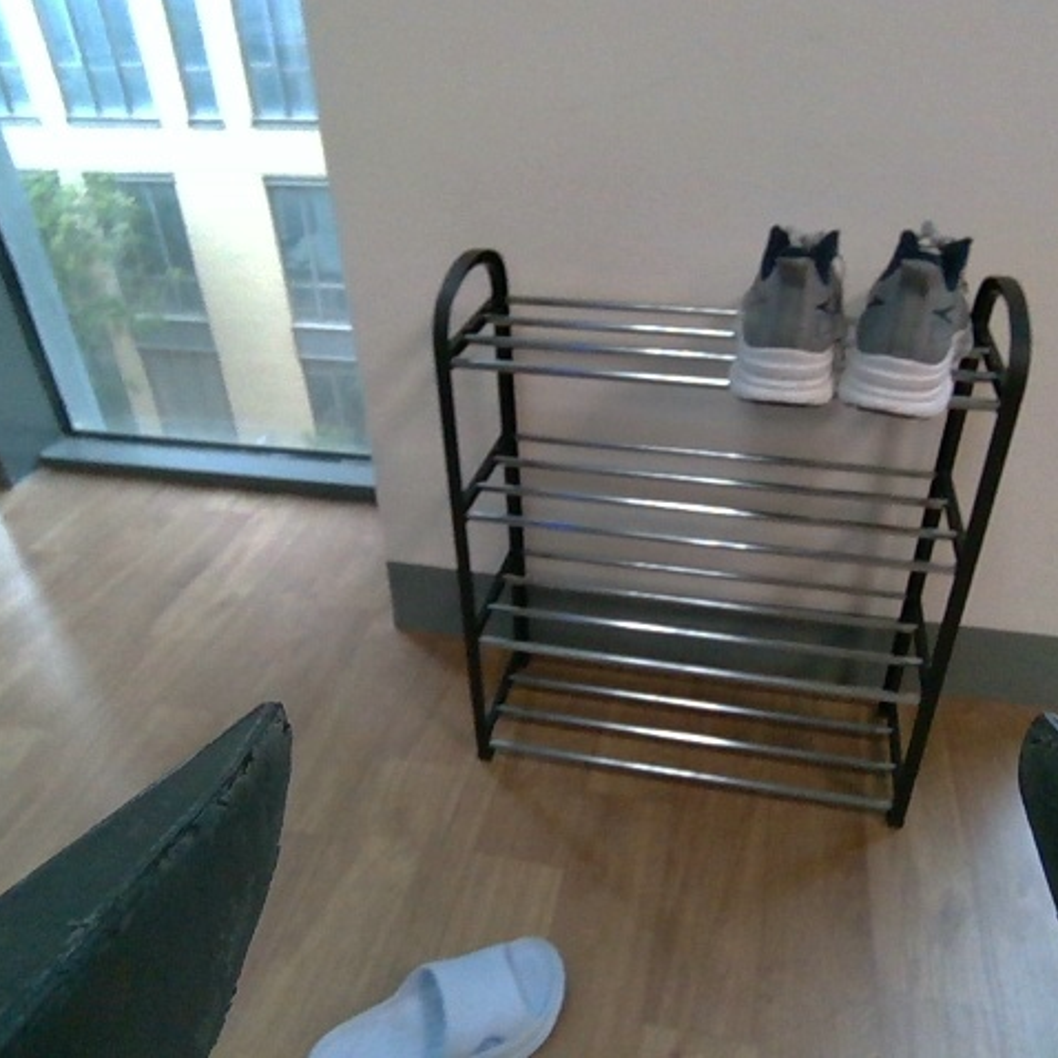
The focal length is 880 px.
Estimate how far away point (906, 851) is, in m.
0.918
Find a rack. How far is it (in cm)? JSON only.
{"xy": [704, 616], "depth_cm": 108.0}
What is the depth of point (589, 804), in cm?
97.2
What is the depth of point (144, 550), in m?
1.450
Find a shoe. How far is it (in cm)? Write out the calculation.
Location: (793, 317)
Edge pixels: (780, 402), (805, 235)
Span in pixels = √((805 − 780)² + (402 − 235)²) = 169 px
Physical span ≈ 12.7 cm
Distance = focal length × physical span / span in pixels = 880 × 12.7 / 169 = 66.1 cm
